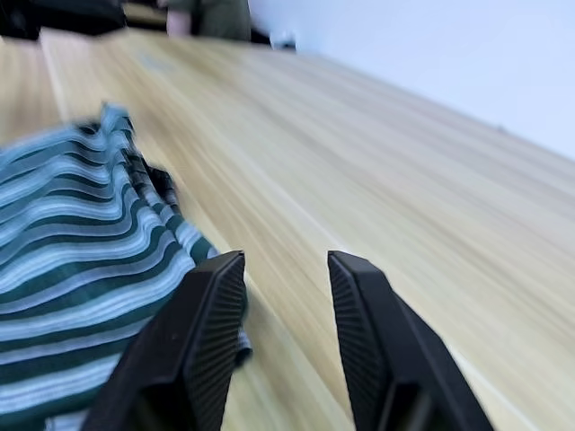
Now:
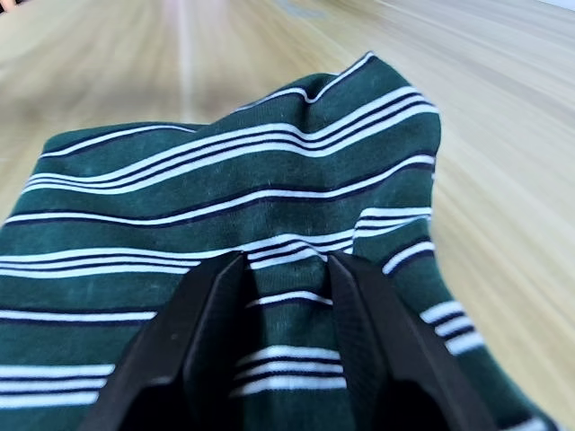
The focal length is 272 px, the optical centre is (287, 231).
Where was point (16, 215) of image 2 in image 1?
out of view
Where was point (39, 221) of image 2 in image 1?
out of view
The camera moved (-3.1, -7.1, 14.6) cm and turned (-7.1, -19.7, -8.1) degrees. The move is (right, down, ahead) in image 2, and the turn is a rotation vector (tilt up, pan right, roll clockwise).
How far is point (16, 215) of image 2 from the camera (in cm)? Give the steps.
In image 1: out of view, so can't triangulate
Depth by eye ≈ 10.8 cm
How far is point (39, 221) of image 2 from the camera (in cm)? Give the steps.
In image 1: out of view, so can't triangulate
Depth by eye ≈ 10.6 cm
